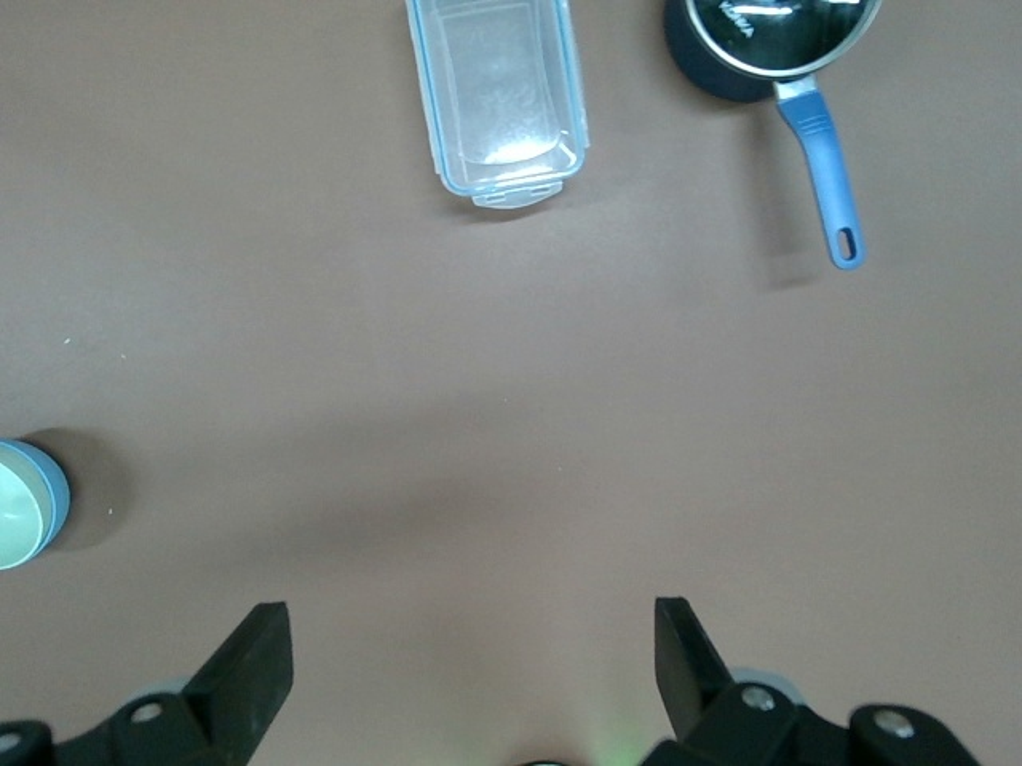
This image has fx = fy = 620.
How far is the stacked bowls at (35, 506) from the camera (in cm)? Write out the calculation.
Physical span ≈ 10.7 cm
Opposite edges: (35, 447), (35, 556)
Apparent span = 556 − 447 = 109 px
Distance = focal length × physical span ÷ apparent span = 620 × 10.7 ÷ 109 = 60.9 cm
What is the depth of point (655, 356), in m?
0.644
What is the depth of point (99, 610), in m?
0.679
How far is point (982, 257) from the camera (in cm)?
62.8
